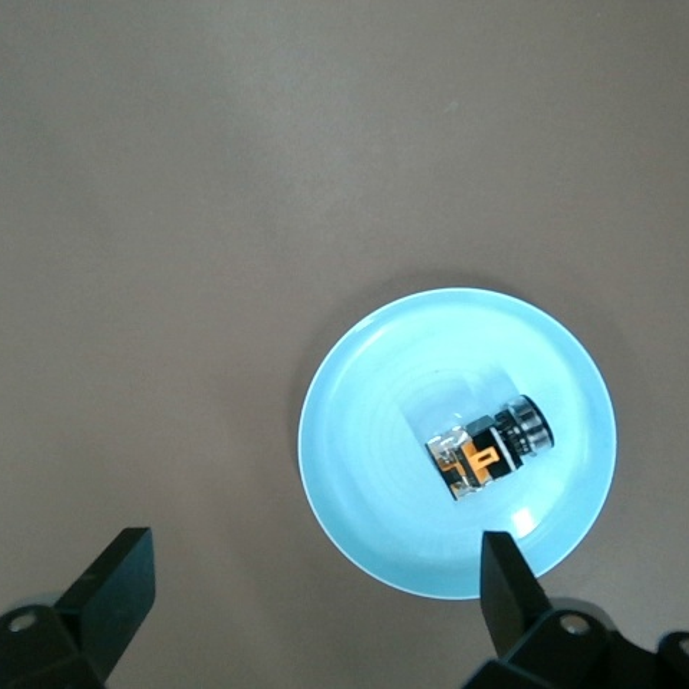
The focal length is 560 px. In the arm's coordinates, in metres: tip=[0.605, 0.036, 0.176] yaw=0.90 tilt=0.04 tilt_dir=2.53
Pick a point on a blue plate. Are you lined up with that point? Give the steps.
Blue plate: at (363, 461)
Spot straight below the gripper: (336, 439)
Error right in the picture ≈ 0.016 m
Error up in the picture ≈ -0.014 m
Picture right, in the arm's axes = (cos(yaw), sin(yaw)) = (cos(0.90), sin(0.90)) = (0.622, 0.783)
Picture up, in the arm's axes = (-sin(yaw), cos(yaw)) = (-0.783, 0.622)
Move = error right * picture right + error up * picture up = 0.016 * (0.622, 0.783) + (-0.014) * (-0.783, 0.622) = (0.021, 0.004) m
Goal = tip + move = (0.605, 0.036) + (0.021, 0.004) = (0.626, 0.040) m
Distance to move = sqrt(0.021^2 + 0.004^2) = 0.021 m
Lined up (within 0.02 m)? 0.021 >= 0.02, so no
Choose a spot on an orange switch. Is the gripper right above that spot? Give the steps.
Orange switch: at (491, 447)
Spot straight below the gripper: (336, 439)
Error right in the picture ≈ 0.088 m
Error up in the picture ≈ 0.001 m
Picture right, in the arm's axes = (cos(yaw), sin(yaw)) = (cos(0.90), sin(0.90)) = (0.622, 0.783)
Picture up, in the arm's axes = (-sin(yaw), cos(yaw)) = (-0.783, 0.622)
Move = error right * picture right + error up * picture up = 0.088 * (0.622, 0.783) + 0.001 * (-0.783, 0.622) = (0.054, 0.070) m
Goal = tip + move = (0.605, 0.036) + (0.054, 0.070) = (0.659, 0.106) m
Distance to move = sqrt(0.054^2 + 0.070^2) = 0.088 m
Lined up (within 0.02 m)? 0.088 >= 0.02, so no
